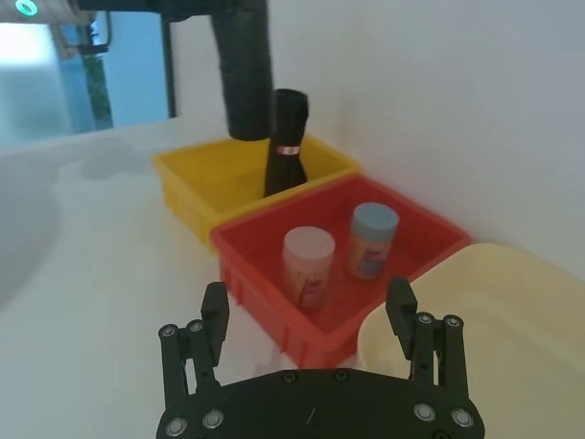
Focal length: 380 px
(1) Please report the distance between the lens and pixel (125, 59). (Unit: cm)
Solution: Roughly 127.7 cm.
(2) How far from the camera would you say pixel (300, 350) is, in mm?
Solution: About 323 mm.
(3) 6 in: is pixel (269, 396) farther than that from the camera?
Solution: no
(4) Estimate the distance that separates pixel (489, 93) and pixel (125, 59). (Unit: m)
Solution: I'd say 1.255 m.
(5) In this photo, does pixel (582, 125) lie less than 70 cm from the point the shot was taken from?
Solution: yes
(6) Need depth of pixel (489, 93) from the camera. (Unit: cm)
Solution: Approximately 37.9 cm.
